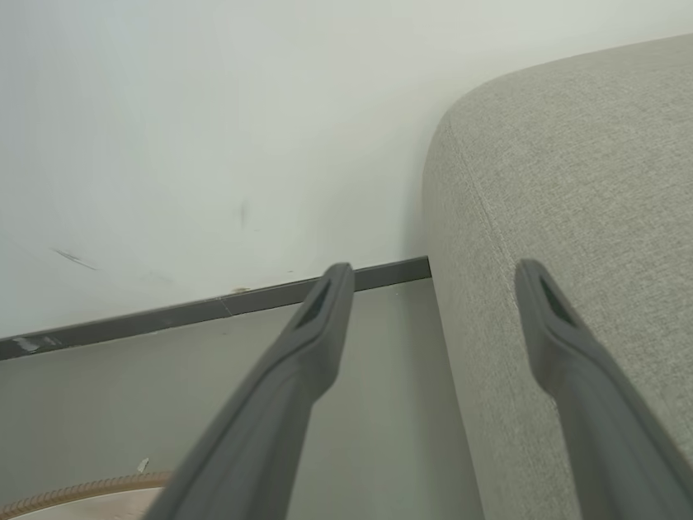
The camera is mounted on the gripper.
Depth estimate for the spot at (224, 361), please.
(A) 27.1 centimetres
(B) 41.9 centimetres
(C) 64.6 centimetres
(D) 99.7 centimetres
C
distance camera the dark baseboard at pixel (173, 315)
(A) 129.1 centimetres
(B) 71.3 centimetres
B
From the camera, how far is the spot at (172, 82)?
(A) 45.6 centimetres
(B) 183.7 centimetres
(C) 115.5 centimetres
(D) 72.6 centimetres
A
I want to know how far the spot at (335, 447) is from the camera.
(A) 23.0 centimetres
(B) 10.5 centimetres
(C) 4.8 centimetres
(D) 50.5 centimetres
D
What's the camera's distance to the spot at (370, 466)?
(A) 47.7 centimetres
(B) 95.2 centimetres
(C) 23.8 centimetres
A
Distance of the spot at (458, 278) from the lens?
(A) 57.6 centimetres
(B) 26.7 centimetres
B
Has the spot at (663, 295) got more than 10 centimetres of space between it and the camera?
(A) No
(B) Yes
B
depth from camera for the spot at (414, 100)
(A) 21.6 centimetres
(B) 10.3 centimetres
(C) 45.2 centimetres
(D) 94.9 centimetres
C
